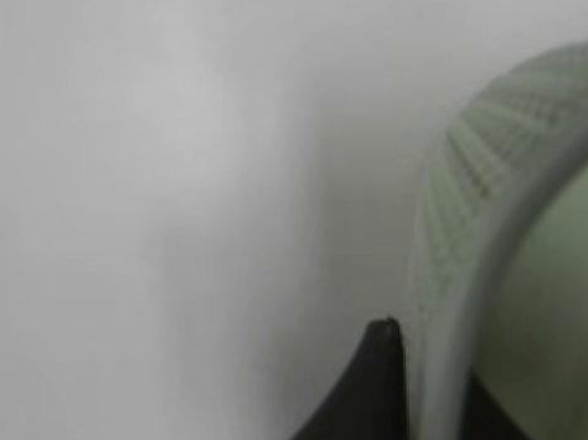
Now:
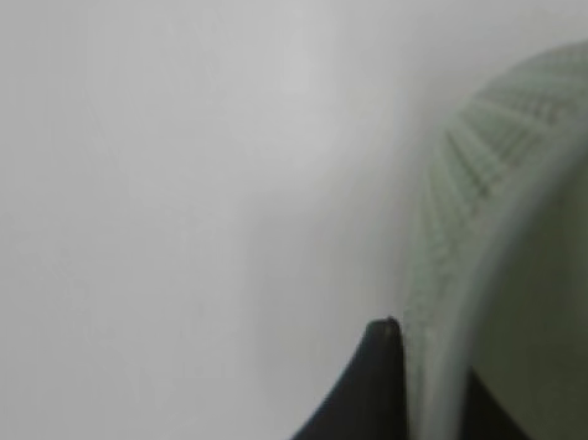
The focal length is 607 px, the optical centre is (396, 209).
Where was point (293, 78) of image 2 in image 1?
out of view
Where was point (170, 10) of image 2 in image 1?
out of view
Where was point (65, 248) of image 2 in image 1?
out of view
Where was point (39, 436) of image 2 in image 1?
out of view
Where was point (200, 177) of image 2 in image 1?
out of view
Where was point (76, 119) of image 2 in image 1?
out of view
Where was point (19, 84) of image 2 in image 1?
out of view
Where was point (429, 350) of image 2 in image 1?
on the gripper
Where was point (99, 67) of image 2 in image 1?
out of view
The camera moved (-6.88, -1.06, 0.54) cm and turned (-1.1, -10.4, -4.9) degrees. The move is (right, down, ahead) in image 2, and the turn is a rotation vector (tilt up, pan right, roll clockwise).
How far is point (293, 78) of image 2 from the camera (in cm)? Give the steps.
Same point in image 1: out of view, so can't triangulate
Estimated depth ~ 20.8 cm
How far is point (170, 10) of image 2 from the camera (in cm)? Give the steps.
Same point in image 1: out of view, so can't triangulate
Estimated depth ~ 20.7 cm
